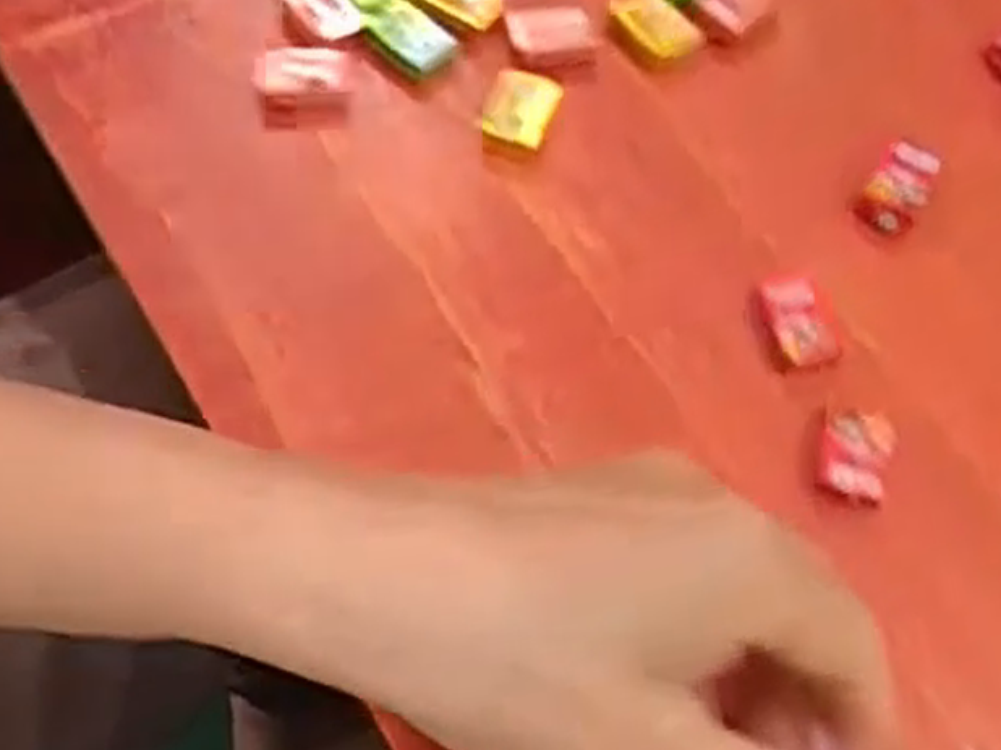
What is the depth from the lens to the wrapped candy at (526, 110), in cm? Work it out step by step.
Opposite edges: (536, 73), (505, 146)
Physical size parallel to the image plane ≈ 2.3 cm
Apparent size = √((536 - 505)² + (146 - 73)²) = 79 px
Focal length ≈ 1280 px
Depth = focal length × physical size / apparent size = 1280 × 2.3 / 79 = 37.3 cm
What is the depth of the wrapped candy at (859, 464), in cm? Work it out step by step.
Opposite edges: (856, 409), (856, 505)
Physical size parallel to the image plane ≈ 2.5 cm
Apparent size = 505 - 409 = 96 px
Depth = focal length × physical size / apparent size = 1280 × 2.5 / 96 = 33.3 cm
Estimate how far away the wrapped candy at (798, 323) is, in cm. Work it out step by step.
Opposite edges: (781, 276), (814, 369)
Physical size parallel to the image plane ≈ 2.7 cm
Apparent size = √((814 - 781)² + (369 - 276)²) = 99 px
Depth = focal length × physical size / apparent size = 1280 × 2.7 / 99 = 34.9 cm
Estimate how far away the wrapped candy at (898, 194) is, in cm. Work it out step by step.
Opposite edges: (919, 145), (876, 232)
Physical size parallel to the image plane ≈ 2.8 cm
Apparent size = √((919 - 876)² + (232 - 145)²) = 97 px
Depth = focal length × physical size / apparent size = 1280 × 2.8 / 97 = 36.9 cm
